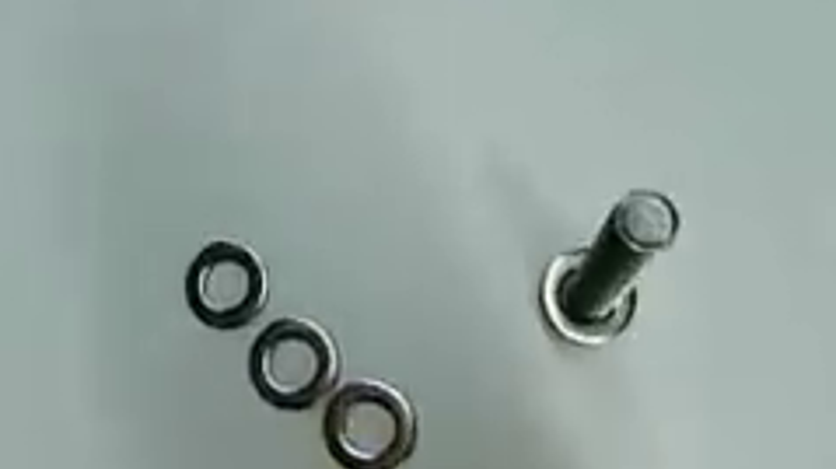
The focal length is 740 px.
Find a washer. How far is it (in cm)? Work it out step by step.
Location: (295, 393)
Edge pixels: (293, 320), (293, 407)
Size in pixels = 407 − 320 = 87 px
True size ≈ 1.8 cm
Depth = focal length × true size ÷ size in pixels = 740 × 1.8 ÷ 87 = 15.3 cm
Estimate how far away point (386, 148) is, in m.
0.163
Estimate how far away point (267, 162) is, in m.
0.163
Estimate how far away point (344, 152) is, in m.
0.163
